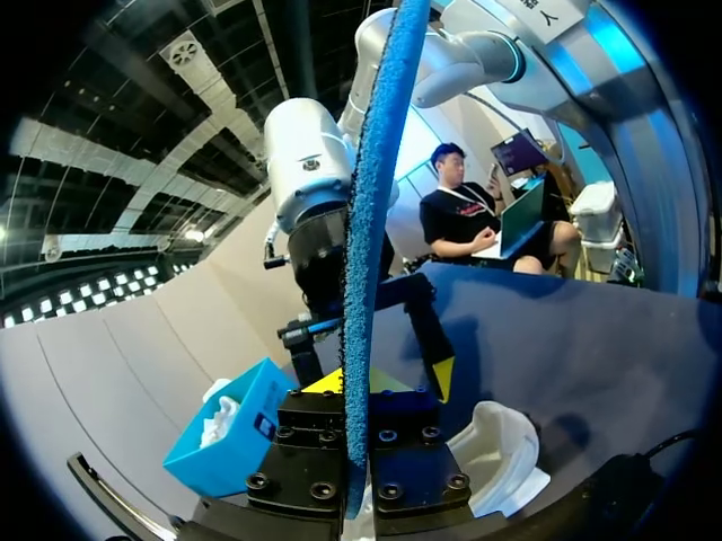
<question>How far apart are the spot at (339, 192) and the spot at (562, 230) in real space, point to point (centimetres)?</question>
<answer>Approximately 114cm.</answer>
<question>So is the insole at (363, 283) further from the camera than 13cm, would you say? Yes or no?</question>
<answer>no</answer>
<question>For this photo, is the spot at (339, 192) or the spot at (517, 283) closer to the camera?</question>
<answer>The spot at (339, 192).</answer>
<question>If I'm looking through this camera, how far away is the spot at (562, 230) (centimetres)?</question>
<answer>Maybe 80cm.</answer>
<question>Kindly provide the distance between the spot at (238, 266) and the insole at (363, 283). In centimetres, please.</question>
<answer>265cm</answer>
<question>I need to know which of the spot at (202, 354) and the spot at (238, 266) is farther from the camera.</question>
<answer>The more distant is the spot at (238, 266).</answer>
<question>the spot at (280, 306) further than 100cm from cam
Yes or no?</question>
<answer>yes</answer>
